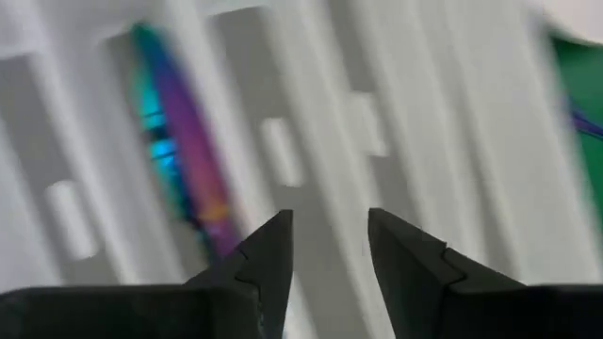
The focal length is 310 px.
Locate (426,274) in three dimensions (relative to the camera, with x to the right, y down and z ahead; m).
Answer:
(0.027, 0.022, 0.067)

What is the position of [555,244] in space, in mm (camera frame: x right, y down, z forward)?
(168, 48, 201)

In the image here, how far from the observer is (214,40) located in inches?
5.96

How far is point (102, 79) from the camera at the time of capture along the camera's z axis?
144mm

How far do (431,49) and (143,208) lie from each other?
0.195 metres

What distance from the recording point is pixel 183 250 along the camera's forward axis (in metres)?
0.160

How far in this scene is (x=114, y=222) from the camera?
14.4cm

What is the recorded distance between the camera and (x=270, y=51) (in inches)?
6.72

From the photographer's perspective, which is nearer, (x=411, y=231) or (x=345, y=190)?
(x=411, y=231)

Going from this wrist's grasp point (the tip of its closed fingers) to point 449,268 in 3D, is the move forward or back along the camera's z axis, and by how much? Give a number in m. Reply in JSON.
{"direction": "back", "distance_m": 0.044}

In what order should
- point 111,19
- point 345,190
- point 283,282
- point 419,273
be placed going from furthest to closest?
point 345,190
point 111,19
point 283,282
point 419,273

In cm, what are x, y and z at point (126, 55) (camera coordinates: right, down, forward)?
(-8.8, -5.8, 15.0)

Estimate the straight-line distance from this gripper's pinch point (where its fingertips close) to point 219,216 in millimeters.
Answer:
76

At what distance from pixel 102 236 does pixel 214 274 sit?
0.369 feet

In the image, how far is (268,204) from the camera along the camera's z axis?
0.167 m

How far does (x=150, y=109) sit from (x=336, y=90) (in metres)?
0.104

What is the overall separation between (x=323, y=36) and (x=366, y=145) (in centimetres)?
7.1

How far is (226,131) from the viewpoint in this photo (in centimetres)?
15.5

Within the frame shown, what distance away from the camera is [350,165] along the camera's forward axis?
0.622 ft

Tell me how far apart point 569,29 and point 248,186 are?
275 mm

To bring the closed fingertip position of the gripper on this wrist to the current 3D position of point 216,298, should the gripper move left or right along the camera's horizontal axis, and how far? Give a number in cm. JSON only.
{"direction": "left", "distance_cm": 2.1}

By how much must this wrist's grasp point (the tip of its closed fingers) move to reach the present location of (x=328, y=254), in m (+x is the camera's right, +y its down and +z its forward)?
(0.005, 0.032, 0.080)

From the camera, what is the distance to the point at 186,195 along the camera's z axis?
158 millimetres

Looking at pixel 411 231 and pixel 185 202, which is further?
pixel 185 202

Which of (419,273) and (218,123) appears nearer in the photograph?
(419,273)

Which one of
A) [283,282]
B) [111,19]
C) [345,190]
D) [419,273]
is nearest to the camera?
[419,273]

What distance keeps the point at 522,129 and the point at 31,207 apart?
0.273 metres
